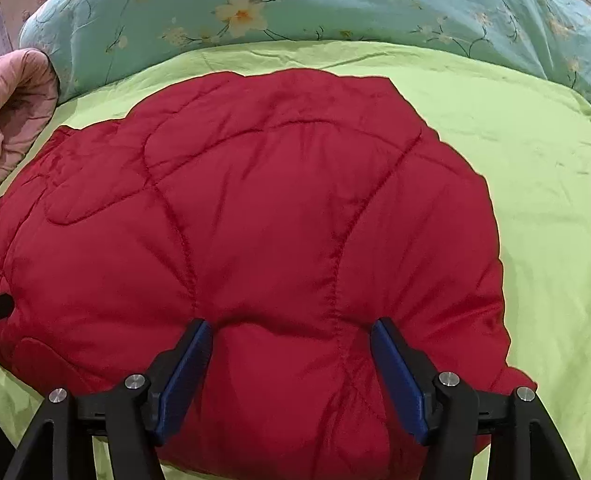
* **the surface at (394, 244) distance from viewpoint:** 111mm
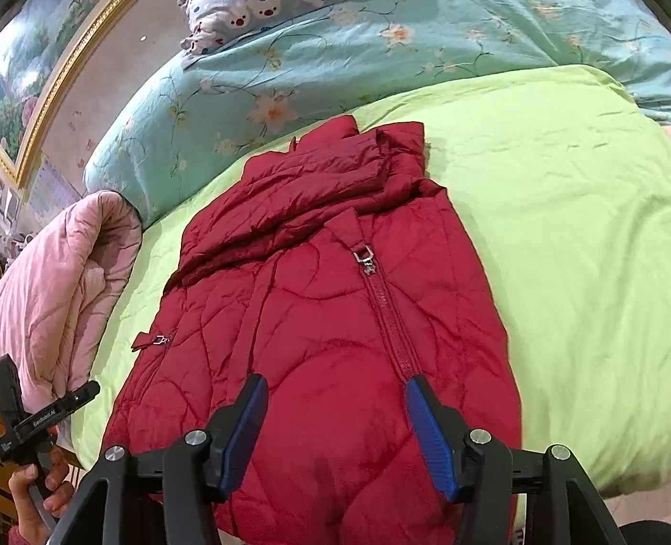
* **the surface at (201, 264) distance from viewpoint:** 431mm
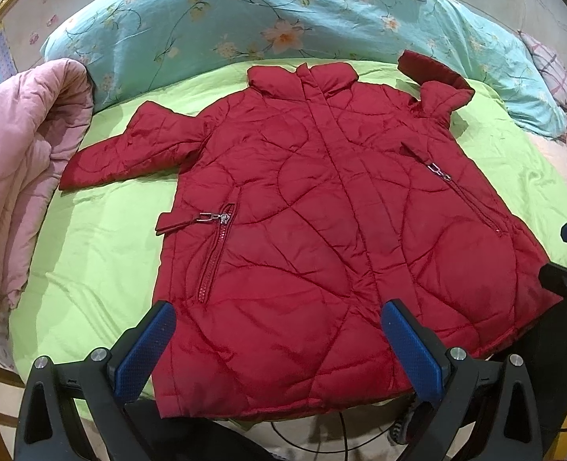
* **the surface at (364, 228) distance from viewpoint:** 275mm
